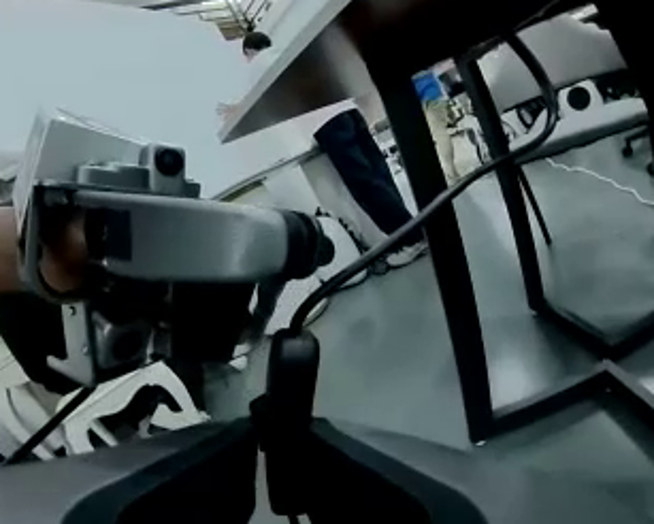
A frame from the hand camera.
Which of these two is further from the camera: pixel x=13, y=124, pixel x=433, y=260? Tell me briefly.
Pixel x=13, y=124 is more distant.
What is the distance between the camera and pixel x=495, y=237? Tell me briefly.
Depth: 143.3 cm.
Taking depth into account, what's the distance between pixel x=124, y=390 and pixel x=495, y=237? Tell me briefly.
Just about 158.8 cm.
